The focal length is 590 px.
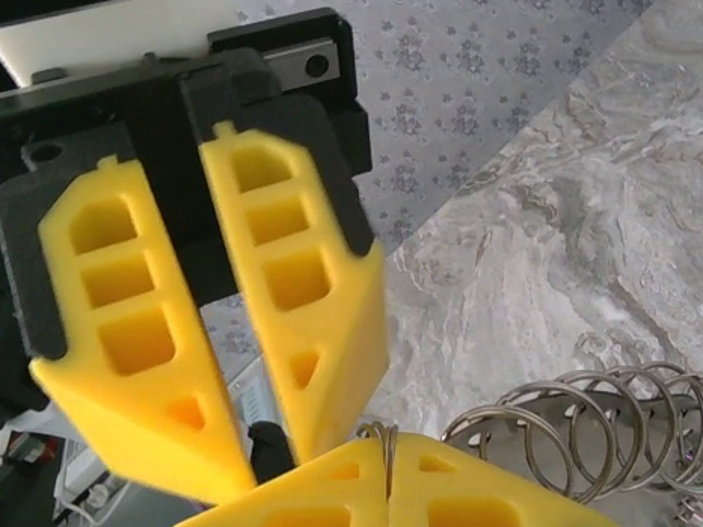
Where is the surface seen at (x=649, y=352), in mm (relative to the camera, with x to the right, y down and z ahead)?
(253, 76, 488)

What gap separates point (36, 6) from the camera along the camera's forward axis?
0.359 ft

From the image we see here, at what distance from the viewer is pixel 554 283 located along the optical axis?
59.3 centimetres

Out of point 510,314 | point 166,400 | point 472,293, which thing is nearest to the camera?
point 166,400

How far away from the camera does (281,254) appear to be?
10.4 cm

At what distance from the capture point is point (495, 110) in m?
0.806

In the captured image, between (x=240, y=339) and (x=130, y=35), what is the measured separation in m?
0.782

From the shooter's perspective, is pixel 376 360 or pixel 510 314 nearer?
pixel 376 360

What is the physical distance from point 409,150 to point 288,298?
2.350ft

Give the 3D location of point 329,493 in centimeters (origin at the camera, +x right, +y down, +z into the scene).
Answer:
(-0.3, 2.8, 7.4)

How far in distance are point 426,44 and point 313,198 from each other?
2.232ft

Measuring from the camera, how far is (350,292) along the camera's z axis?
102mm

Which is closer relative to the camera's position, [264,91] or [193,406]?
[193,406]

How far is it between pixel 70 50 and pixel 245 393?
0.772 m

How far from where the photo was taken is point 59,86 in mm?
127

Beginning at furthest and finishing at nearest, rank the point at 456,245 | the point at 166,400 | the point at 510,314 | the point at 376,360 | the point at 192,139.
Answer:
1. the point at 456,245
2. the point at 510,314
3. the point at 192,139
4. the point at 376,360
5. the point at 166,400

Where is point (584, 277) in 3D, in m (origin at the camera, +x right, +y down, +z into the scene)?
(0.231, 0.013, 0.572)

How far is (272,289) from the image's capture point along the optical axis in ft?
0.349

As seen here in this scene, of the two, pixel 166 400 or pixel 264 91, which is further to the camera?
pixel 264 91

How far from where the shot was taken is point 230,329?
87.9 centimetres

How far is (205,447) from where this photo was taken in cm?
9.1

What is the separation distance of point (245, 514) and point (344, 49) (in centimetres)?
11.6

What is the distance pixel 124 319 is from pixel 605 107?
0.691m
